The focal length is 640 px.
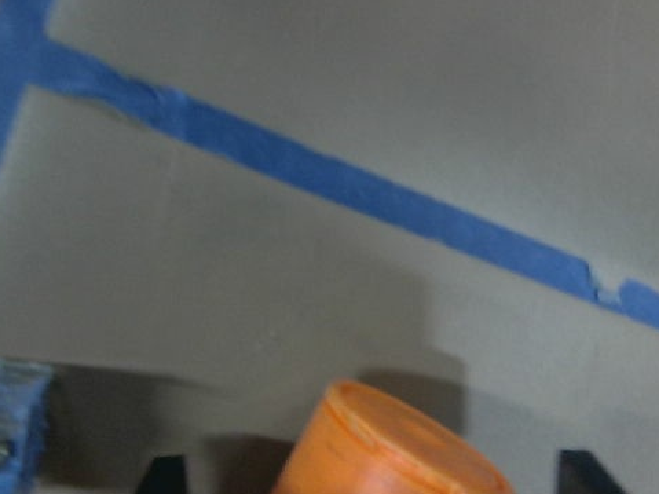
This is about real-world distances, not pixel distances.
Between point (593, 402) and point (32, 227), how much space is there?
0.162 metres

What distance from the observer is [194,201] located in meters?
0.160

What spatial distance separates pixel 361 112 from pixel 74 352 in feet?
0.312

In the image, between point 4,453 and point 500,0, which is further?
point 500,0

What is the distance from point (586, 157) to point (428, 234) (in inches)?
2.02

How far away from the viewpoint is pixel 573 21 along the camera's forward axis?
0.174 metres

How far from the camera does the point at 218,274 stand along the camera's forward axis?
0.536 feet

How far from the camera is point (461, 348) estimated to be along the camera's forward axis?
0.178 m

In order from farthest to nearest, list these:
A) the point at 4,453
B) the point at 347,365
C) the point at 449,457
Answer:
1. the point at 347,365
2. the point at 449,457
3. the point at 4,453

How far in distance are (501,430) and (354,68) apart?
110 mm

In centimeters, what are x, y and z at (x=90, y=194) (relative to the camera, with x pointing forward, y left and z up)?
(15.5, 5.9, 1.3)

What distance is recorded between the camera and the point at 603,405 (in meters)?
0.190

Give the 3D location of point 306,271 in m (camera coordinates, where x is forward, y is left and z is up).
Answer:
(0.167, 0.006, -0.007)

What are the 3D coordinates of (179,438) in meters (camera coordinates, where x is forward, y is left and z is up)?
(0.168, 0.040, -0.050)

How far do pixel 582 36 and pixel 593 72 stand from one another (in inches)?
0.41

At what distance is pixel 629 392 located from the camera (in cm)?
19.1

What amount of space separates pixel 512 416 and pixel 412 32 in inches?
4.37

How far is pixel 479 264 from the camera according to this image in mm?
176

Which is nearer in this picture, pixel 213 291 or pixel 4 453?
pixel 4 453

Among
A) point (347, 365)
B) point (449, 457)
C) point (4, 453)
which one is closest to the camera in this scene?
point (4, 453)

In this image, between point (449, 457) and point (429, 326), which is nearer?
point (449, 457)

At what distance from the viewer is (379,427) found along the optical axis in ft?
0.483

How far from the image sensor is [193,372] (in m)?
0.166
